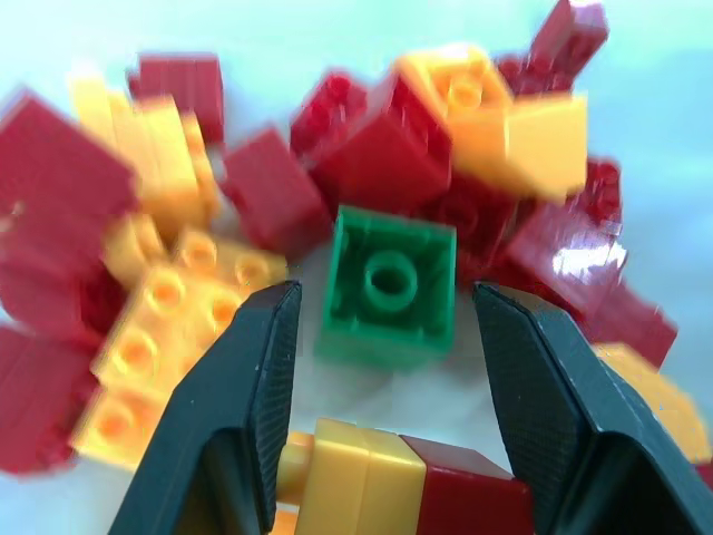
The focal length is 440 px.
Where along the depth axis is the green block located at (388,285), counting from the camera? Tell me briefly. Roughly 11.8 cm from the viewpoint.
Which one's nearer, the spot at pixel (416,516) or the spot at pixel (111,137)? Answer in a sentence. The spot at pixel (416,516) is nearer the lens.
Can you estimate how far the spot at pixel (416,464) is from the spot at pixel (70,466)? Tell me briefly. roughly 10.0 cm
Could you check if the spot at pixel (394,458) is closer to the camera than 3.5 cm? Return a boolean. false
